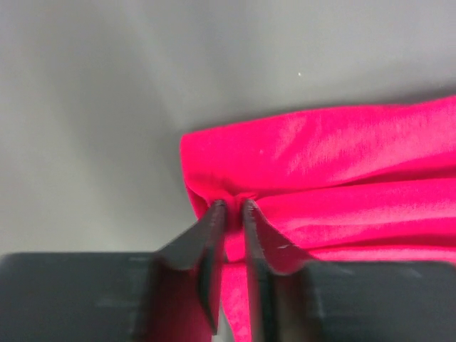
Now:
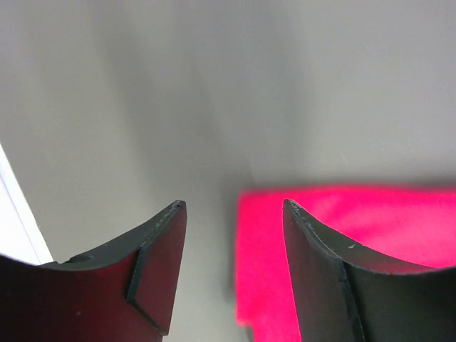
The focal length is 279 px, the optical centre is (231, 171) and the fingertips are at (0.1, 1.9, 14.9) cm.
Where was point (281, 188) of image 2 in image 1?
[229, 124]
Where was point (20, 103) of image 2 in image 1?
out of view
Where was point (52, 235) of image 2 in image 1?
out of view
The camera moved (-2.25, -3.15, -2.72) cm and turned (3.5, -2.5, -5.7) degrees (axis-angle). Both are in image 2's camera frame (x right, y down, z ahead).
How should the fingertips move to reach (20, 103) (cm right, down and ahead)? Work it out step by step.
In image 1: out of view, so can't triangulate
Depth ≈ 19.1 cm
Right of the camera ≈ -14.7 cm
Down from the camera ≈ -4.7 cm
Offset = (right, down, depth) − fingertips = (-14.7, -4.7, 19.1) − (0.1, 1.9, 14.9) = (-14.8, -6.6, 4.2) cm
Would closing now pinch that exact spot? no
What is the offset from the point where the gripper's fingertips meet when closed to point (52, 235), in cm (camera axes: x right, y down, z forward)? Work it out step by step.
In image 1: out of view, so can't triangulate
Depth ≈ 21.6 cm
Right of the camera ≈ -14.1 cm
Down from the camera ≈ 5.0 cm
Offset = (right, down, depth) − fingertips = (-14.1, 5.0, 21.6) − (0.1, 1.9, 14.9) = (-14.2, 3.1, 6.7) cm
Would closing now pinch that exact spot? no
